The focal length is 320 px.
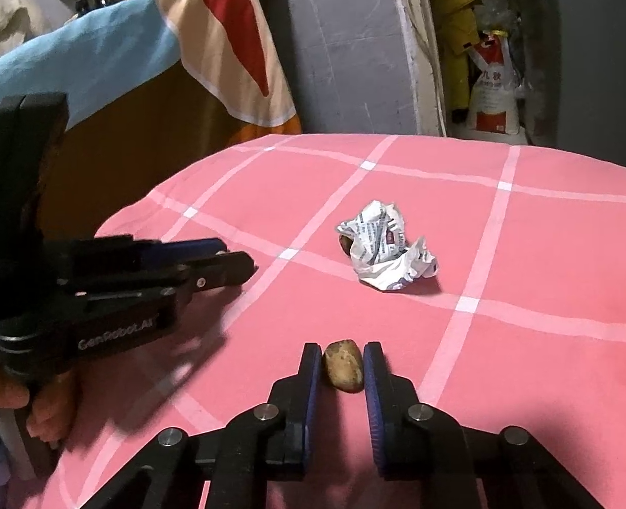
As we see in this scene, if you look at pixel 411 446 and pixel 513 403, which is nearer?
pixel 411 446

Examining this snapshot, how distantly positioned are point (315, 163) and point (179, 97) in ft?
0.777

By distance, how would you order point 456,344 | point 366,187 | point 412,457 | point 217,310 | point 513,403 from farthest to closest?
point 366,187 → point 217,310 → point 456,344 → point 513,403 → point 412,457

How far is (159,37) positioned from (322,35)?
35.3cm

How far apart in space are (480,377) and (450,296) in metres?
0.044

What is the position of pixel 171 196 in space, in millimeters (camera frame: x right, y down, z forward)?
(-130, -53, 263)

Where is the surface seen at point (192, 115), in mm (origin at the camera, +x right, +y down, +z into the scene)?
(-164, -186, 370)

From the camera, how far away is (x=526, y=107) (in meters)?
1.027

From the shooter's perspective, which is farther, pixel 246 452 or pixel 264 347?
pixel 264 347

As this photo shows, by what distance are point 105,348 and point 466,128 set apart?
5.192 ft

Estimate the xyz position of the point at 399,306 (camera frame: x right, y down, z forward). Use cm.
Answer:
(3.9, 2.3, 13.8)

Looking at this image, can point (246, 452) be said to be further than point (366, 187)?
No

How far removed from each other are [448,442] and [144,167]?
15.39 inches

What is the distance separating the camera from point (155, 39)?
0.278 meters

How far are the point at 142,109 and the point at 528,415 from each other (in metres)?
0.421

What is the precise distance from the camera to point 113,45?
0.232 metres

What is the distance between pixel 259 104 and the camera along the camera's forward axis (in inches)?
18.07

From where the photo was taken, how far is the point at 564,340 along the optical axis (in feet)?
0.302

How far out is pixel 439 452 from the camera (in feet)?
0.187

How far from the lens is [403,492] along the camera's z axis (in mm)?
76

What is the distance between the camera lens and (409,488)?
7.7cm

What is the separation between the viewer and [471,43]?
3.380 feet

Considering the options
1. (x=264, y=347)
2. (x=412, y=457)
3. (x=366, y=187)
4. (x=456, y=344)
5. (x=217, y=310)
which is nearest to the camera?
(x=412, y=457)
